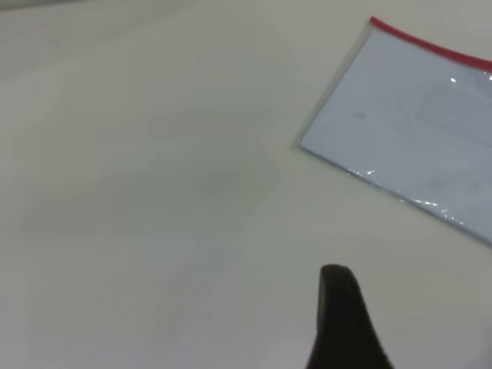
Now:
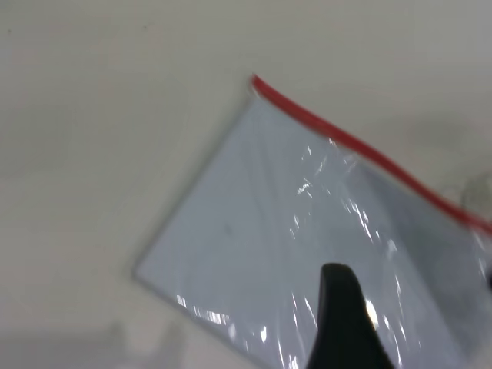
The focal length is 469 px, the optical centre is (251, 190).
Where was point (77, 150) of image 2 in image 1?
[241, 78]
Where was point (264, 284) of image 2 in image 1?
[370, 170]
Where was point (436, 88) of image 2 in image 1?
out of view
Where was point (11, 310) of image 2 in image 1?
[199, 168]
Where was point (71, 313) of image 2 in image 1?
[234, 174]
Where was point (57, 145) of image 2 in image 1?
[229, 75]
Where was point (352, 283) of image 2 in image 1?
on the gripper
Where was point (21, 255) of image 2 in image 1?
[205, 138]
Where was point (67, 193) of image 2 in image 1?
[234, 103]
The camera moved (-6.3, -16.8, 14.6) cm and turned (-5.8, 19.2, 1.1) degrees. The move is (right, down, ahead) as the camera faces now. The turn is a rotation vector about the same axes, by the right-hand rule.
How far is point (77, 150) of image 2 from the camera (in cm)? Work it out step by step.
Same point in image 1: (241, 78)
Lens distortion: small
Without the rotation = (241, 78) rotated by (5.8, -19.2, -1.1) degrees = (70, 18)
Shift in y = 18 − 150 = -132 px
Pixels from centre = 18 − 190 = -172 px
Depth = (focal length × move down − pixels from centre × move ahead) / shift = (469 × (-16.8) − (-172) × 14.6) / (-132) = (-7879.2 − (-2511.2)) / (-132) = -5368 / (-132) = 40.7 cm
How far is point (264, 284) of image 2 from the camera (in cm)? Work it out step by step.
Same point in image 1: (370, 170)
Lens distortion: small
Without the rotation = (370, 170) rotated by (5.8, -19.2, -1.1) degrees = (210, 122)
Shift in y = 122 − 284 = -162 px
Pixels from centre = 122 − 190 = -68 px
Depth = (focal length × move down − pixels from centre × move ahead) / shift = (469 × (-16.8) − (-68) × 14.6) / (-162) = (-7879.2 − (-992.8)) / (-162) = -6886.4 / (-162) = 42.5 cm
